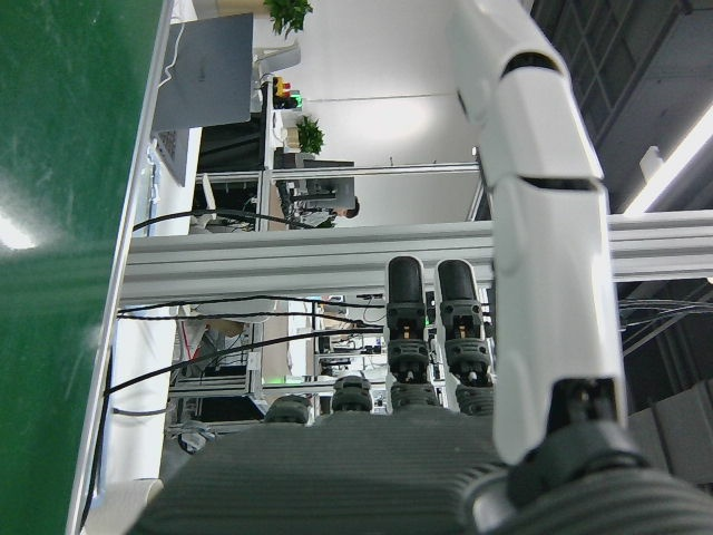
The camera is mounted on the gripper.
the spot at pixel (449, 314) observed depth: 24 cm
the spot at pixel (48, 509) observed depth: 25 cm
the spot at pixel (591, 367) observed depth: 8 cm
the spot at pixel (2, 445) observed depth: 22 cm
